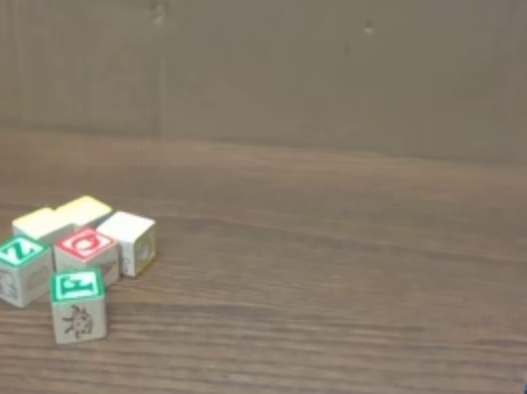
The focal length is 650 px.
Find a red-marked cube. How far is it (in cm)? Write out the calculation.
Location: (89, 249)
Edge pixels: (55, 244), (116, 261)
Apparent size = sqrt((116 - 55)^2 + (261 - 244)^2) = 63 px
Physical size ≈ 4.1 cm
Depth = focal length * physical size / apparent size = 650 * 4.1 / 63 = 42.3 cm
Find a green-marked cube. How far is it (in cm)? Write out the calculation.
Location: (21, 261)
Edge pixels: (20, 237), (20, 307)
Apparent size = 307 - 237 = 70 px
Physical size ≈ 4.4 cm
Depth = focal length * physical size / apparent size = 650 * 4.4 / 70 = 40.9 cm
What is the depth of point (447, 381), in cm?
35.4
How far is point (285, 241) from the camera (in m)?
0.481
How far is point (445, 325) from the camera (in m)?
0.396
